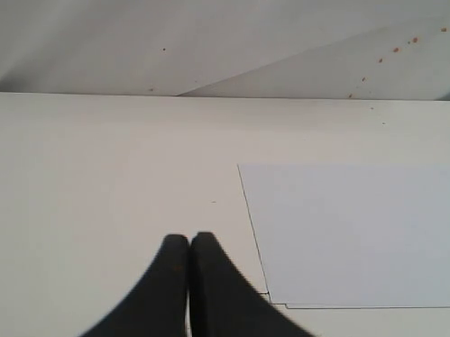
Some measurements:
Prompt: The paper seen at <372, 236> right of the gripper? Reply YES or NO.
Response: YES

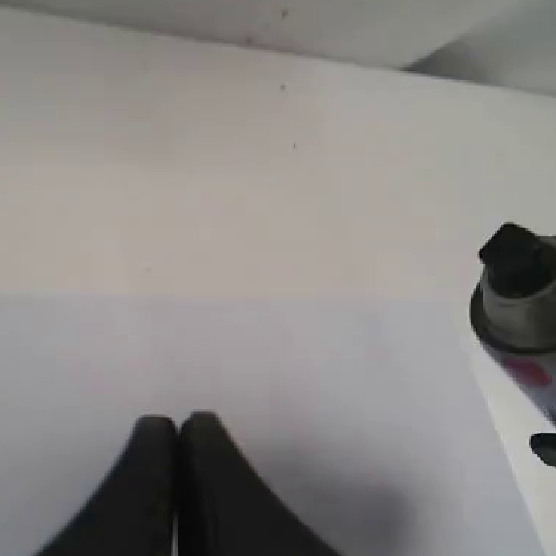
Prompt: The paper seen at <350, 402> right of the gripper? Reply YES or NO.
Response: YES

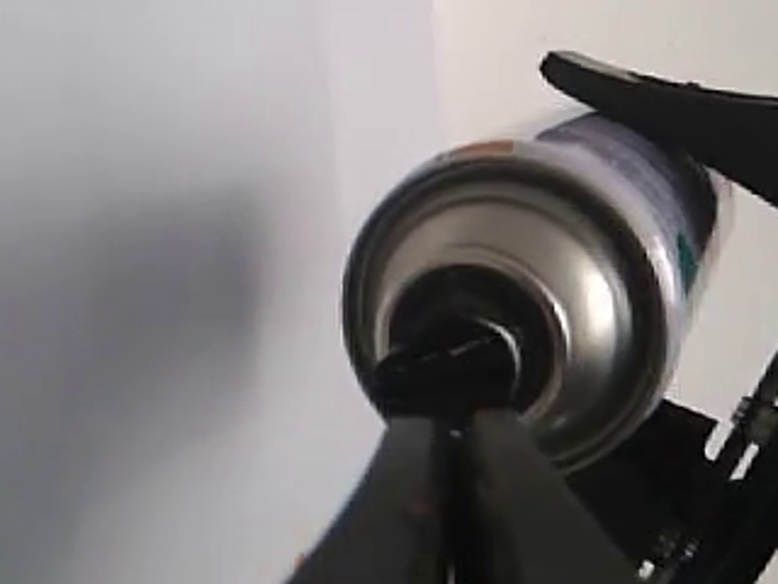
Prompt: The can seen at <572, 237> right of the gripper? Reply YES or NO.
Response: YES

